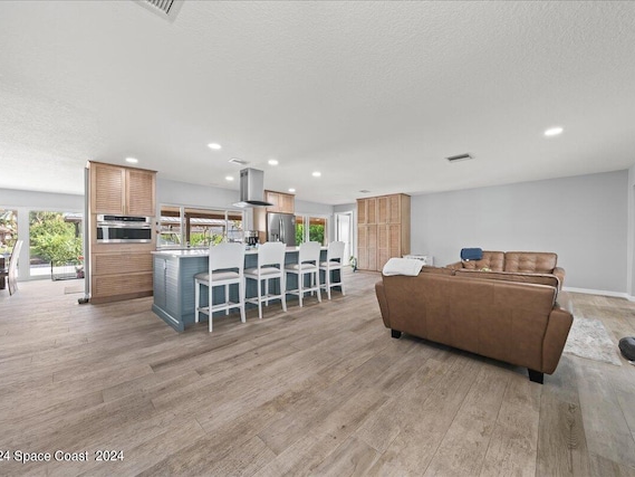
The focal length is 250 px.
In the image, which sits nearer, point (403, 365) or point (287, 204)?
point (403, 365)

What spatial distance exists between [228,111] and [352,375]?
2860 mm

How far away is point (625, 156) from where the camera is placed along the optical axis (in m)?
3.94

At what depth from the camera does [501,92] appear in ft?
7.41

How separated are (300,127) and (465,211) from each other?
5.73 metres

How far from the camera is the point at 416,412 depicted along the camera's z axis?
167cm

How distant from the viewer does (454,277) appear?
7.73 ft

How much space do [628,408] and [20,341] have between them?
555 centimetres

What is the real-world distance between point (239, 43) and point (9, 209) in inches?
371

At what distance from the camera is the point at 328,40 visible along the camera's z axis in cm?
173

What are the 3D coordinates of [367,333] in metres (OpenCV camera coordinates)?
(0.62, 1.15, 3.06)

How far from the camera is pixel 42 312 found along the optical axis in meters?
4.09

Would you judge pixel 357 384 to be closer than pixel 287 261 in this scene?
Yes

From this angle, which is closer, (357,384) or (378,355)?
(357,384)

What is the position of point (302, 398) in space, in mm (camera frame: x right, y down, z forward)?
(-98, 1160, 1854)

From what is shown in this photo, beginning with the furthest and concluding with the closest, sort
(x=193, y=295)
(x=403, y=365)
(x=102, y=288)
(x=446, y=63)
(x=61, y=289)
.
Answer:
(x=61, y=289), (x=102, y=288), (x=193, y=295), (x=403, y=365), (x=446, y=63)

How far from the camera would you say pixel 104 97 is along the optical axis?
253cm

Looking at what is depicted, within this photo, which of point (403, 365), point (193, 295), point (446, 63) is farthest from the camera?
point (193, 295)

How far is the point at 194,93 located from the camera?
7.91 feet

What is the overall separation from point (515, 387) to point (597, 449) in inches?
23.0

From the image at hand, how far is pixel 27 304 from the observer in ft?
15.1

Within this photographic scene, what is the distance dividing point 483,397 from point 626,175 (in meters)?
6.12

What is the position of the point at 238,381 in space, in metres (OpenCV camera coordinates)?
(-0.63, 1.15, 2.08)
